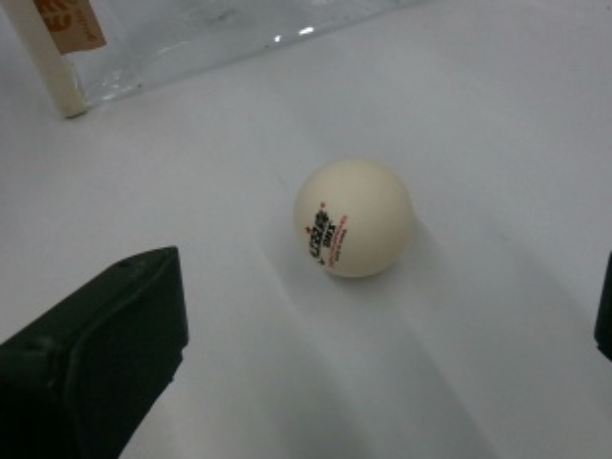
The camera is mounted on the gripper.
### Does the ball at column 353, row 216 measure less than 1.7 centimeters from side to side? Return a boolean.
False

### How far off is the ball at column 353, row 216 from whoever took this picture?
127 millimeters.

